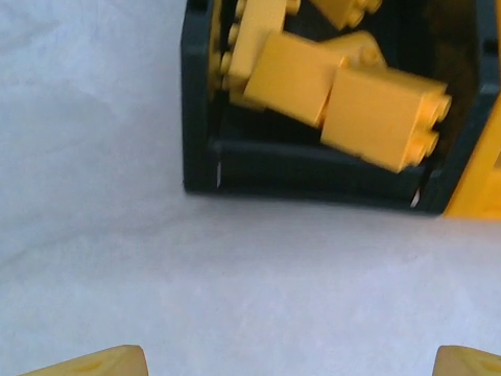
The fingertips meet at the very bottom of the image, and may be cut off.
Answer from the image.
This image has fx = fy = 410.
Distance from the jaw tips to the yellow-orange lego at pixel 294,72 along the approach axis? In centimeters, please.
12.1 centimeters.
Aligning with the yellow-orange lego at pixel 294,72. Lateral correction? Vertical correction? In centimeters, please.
Right: 0.3 centimeters, up: 4.9 centimeters.
